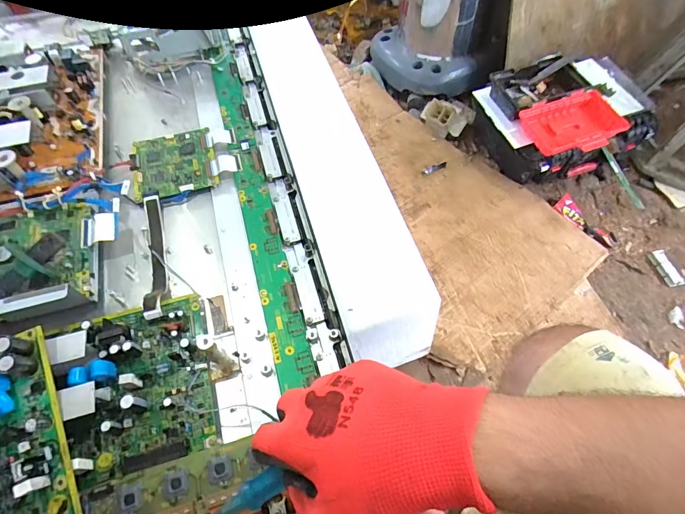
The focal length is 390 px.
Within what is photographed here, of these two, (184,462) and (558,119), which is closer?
(184,462)

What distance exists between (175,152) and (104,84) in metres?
0.232

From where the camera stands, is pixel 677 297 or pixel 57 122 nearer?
pixel 57 122

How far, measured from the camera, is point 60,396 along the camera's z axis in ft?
1.219

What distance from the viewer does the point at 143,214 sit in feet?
1.773

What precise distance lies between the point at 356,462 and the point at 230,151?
0.499m

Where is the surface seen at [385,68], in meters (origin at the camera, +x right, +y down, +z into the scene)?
(0.131, -0.574, 1.182)

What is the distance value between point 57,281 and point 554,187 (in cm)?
103.3

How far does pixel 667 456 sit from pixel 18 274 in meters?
0.589

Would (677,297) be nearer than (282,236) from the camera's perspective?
No

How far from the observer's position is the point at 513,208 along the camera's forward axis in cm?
91.2

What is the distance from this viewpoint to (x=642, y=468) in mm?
194

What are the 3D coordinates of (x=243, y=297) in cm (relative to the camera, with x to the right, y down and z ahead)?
(-12.1, 4.9, 47.7)

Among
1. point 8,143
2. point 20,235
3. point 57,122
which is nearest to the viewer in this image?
point 20,235

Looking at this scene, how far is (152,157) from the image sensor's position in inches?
23.08

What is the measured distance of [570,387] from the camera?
272 mm

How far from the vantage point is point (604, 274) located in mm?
856

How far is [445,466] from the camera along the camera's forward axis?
19.4 centimetres

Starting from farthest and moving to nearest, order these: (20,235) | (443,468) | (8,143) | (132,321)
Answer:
(8,143)
(20,235)
(132,321)
(443,468)

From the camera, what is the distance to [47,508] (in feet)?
1.099

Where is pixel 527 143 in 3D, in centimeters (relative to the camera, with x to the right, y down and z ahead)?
(40.9, -25.2, 85.8)

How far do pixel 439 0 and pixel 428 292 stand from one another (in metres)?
0.926
